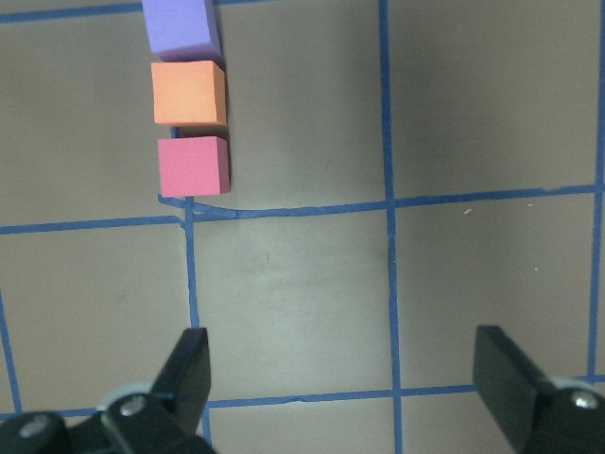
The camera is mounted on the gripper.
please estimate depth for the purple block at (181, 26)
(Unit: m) Somewhere near 0.400 m.
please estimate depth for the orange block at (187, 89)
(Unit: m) Somewhere near 0.421 m.
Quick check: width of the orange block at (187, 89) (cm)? The orange block at (187, 89): about 6.6 cm.
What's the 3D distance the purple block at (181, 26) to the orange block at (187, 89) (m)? The distance is about 0.055 m.
